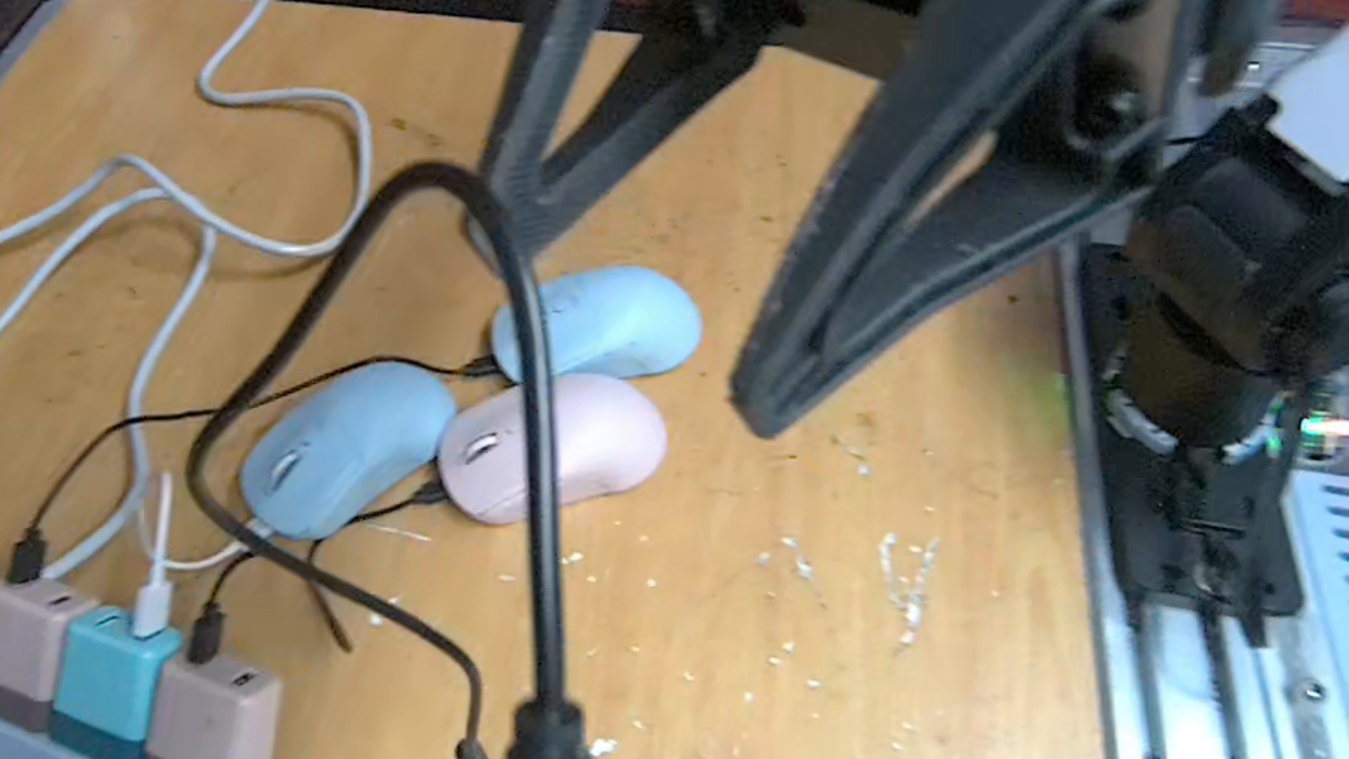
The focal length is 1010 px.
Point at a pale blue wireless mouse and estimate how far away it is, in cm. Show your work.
Pixel: (356, 438)
Edge pixels: (254, 513), (435, 380)
Apparent size = sqrt((435 - 254)^2 + (513 - 380)^2) = 225 px
Physical size: about 10.2 cm
Distance = focal length * physical size / apparent size = 1010 * 10.2 / 225 = 45.8 cm
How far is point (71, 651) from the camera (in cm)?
36.8
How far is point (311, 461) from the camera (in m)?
0.459
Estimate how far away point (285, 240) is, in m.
0.596
